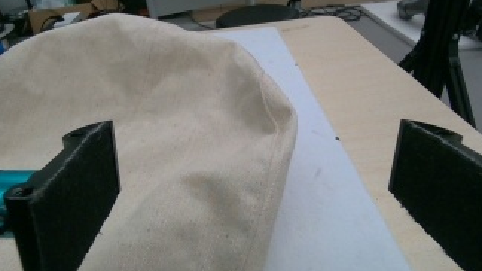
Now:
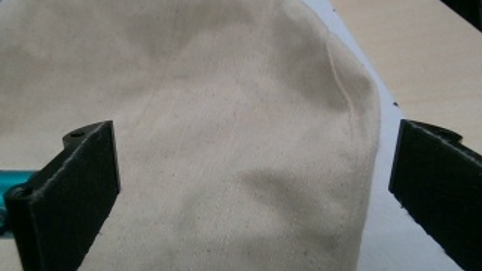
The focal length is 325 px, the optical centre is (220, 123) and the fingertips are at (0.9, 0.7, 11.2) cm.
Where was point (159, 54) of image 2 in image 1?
[134, 92]
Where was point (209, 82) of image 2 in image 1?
[172, 115]
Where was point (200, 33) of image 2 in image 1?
[167, 76]
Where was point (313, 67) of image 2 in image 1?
[251, 101]
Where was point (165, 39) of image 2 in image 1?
[139, 81]
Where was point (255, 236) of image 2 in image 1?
[187, 222]
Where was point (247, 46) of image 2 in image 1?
[206, 87]
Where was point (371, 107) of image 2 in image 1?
[288, 128]
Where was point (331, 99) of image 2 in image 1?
[264, 125]
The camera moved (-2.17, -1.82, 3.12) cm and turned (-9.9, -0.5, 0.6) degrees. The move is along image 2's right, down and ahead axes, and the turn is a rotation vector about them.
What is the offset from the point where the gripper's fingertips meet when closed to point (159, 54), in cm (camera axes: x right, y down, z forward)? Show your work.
In image 1: (134, 92)
Lens distortion: small
With the camera's turn undone = (134, 92) rotated by (9.9, 0.5, -0.6) degrees = (134, 35)
Shift in x = 134 − 159 = -25 px
Pixels from centre = 134 − 220 = -86 px
Depth = (focal length × move right − pixels from centre × move ahead) ÷ shift = (325 × (-2.17) − (-86) × 3.12) ÷ (-25) = (-705.25 − (-268.32)) ÷ (-25) = -436.93 ÷ (-25) = 17.5 cm
Right of the camera = (x − centre x) × depth ÷ focal length = (159 − 220) × 17.5 ÷ 325 = -3.3 cm
Down from the camera = (y − centre y) × depth ÷ focal length = (54 − 123) × 17.5 ÷ 325 = -3.7 cm
From the fingertips = (right, down, depth) − fingertips = (-3.3, -3.7, 17.5) − (0.9, 0.7, 11.2) = (-4.2, -4.4, 6.3) cm
Would closing now pinch that exact spot? no
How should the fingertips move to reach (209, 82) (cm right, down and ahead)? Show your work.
In image 1: (172, 115)
Lens distortion: small
With the camera's turn undone = (172, 115) rotated by (9.9, 0.5, -0.6) degrees = (174, 59)
Shift in x = 174 − 209 = -35 px
Pixels from centre = 174 − 220 = -46 px
Depth = (focal length × move right − pixels from centre × move ahead) ÷ shift = (325 × (-2.17) − (-46) × 3.12) ÷ (-35) = (-705.25 − (-143.52)) ÷ (-35) = -561.73 ÷ (-35) = 16.0 cm
Right of the camera = (x − centre x) × depth ÷ focal length = (209 − 220) × 16.0 ÷ 325 = -0.5 cm
Down from the camera = (y − centre y) × depth ÷ focal length = (82 − 123) × 16.0 ÷ 325 = -2.0 cm
From the fingertips = (right, down, depth) − fingertips = (-0.5, -2.0, 16.0) − (0.9, 0.7, 11.2) = (-1.4, -2.7, 4.8) cm
Would closing now pinch that exact spot? no
